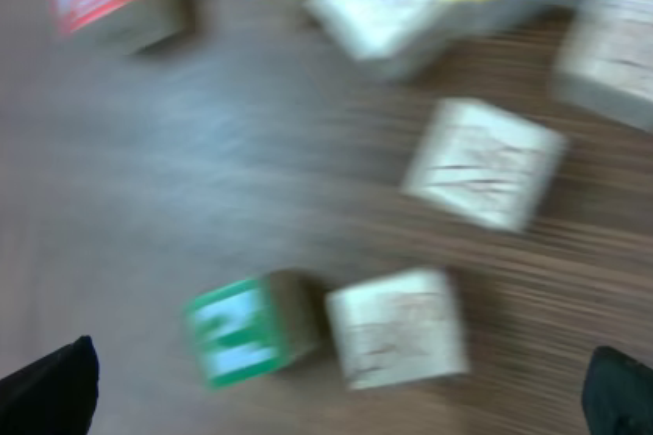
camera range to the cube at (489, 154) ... 5.7 inches
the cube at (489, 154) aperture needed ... 1.7 inches
